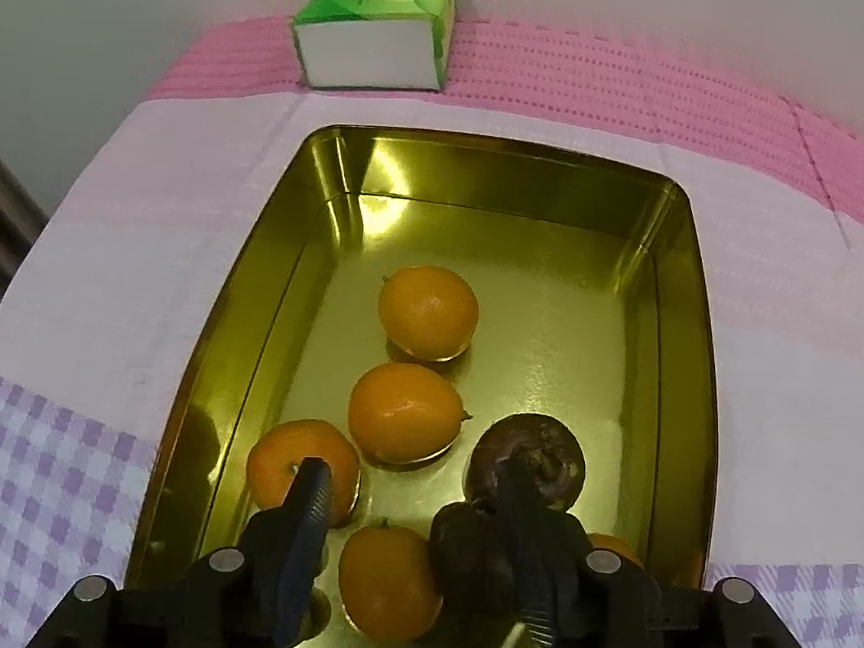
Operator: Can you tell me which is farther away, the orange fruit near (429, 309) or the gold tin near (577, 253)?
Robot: gold tin
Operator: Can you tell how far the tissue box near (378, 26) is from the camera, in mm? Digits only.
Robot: 242
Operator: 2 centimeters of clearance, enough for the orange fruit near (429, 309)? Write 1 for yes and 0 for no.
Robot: 0
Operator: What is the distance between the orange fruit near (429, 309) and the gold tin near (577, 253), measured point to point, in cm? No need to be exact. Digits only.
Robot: 9
